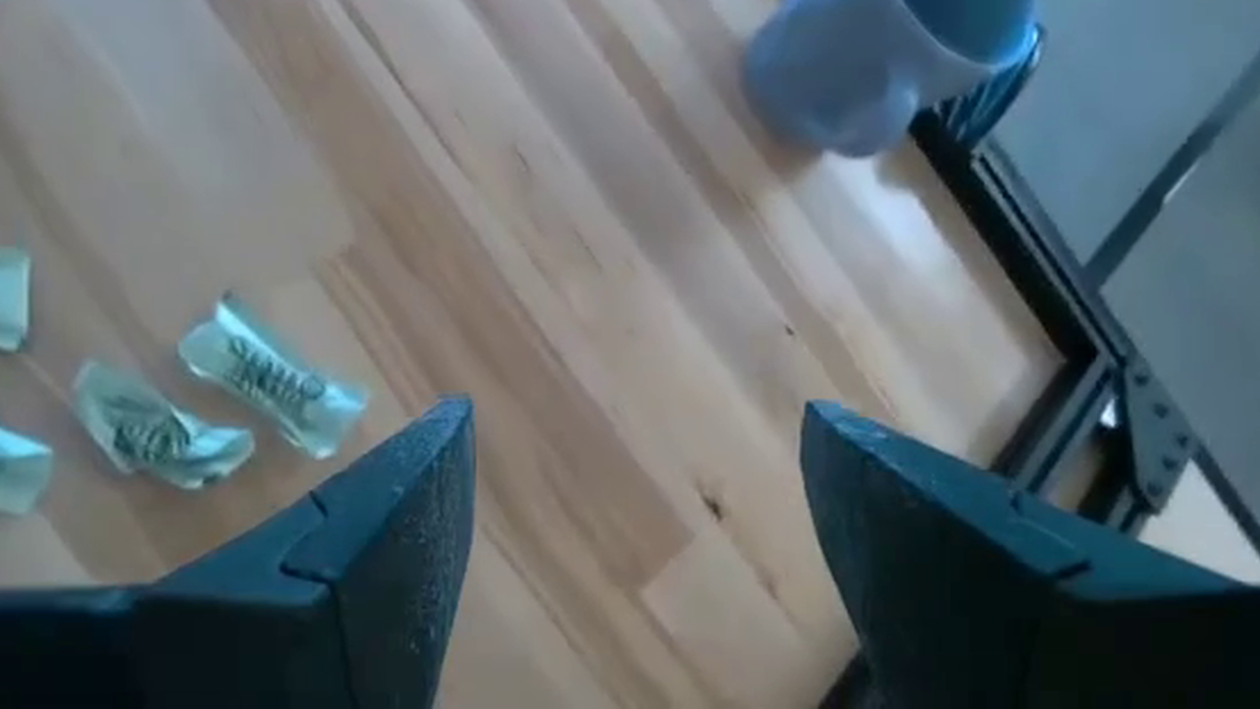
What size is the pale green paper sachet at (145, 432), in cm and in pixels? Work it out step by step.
Actual size ≈ 5.1 cm
Endpoints: (74, 398), (231, 473)
Size in the image = √((231 − 74)² + (473 − 398)²) = 174 px
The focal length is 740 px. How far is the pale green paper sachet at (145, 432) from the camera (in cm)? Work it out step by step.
Distance from the camera = focal length × actual size / size in the image = 740 × 5.1 / 174 = 21.7 cm
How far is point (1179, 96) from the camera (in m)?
2.211
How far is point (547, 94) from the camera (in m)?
0.320
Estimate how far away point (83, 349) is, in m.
0.229
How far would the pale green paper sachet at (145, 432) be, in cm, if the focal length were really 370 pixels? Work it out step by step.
Distance from the camera = focal length × actual size / size in the image = 370 × 5.1 / 174 = 10.8 cm
